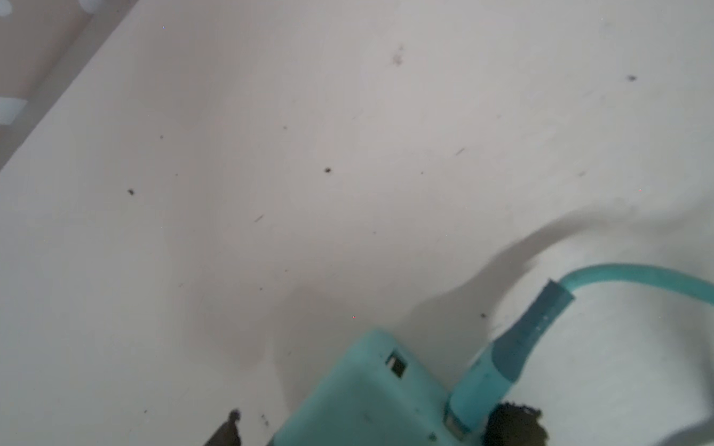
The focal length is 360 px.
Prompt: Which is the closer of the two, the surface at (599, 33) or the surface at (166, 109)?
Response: The surface at (599, 33)

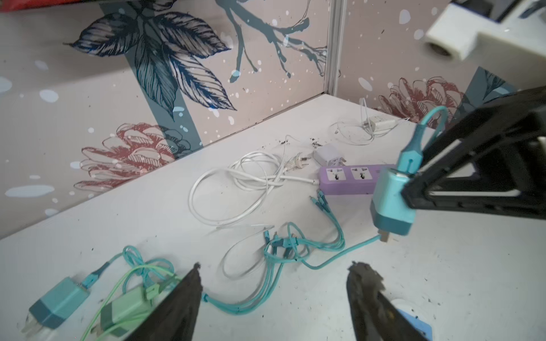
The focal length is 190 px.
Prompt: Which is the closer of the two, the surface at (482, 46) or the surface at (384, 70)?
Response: The surface at (482, 46)

